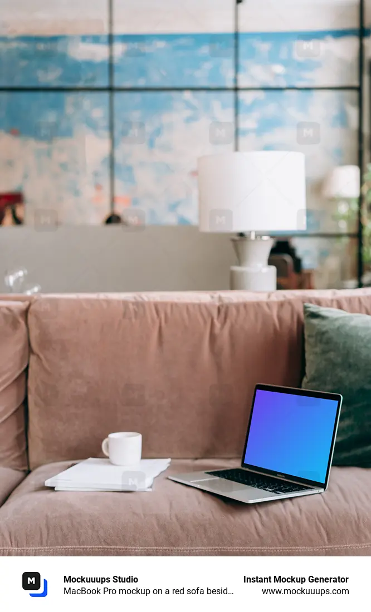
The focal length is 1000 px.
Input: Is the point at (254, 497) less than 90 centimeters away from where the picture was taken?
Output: nope
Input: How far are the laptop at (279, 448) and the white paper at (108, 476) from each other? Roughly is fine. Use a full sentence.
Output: The actual distance between the laptop at (279, 448) and the white paper at (108, 476) is close to 40 centimeters.
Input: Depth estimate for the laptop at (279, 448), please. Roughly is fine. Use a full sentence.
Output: The estimated depth of the laptop at (279, 448) from the camera is 230 centimeters.
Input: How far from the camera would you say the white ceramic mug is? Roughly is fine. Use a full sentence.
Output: Seen from the camera, the white ceramic mug lies at a depth of 233 centimeters.
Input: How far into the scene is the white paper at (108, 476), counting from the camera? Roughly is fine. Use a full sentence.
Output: In camera coordinates, the white paper at (108, 476) has a depth of 226 centimeters.
